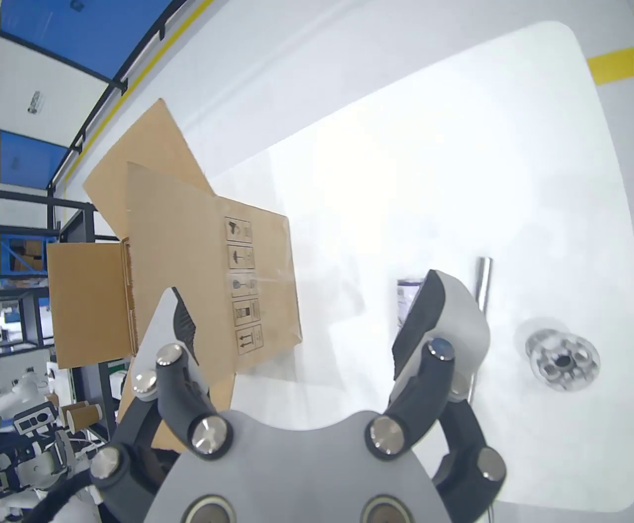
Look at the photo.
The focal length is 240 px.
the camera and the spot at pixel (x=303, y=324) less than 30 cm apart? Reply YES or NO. NO
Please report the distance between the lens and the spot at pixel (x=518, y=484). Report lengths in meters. 0.264 m
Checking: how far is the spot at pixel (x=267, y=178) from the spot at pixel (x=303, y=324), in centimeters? 29.1 cm
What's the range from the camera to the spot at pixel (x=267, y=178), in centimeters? 47.4 cm
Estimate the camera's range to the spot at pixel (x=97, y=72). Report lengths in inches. 81.3 in
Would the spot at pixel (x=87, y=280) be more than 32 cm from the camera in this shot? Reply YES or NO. YES
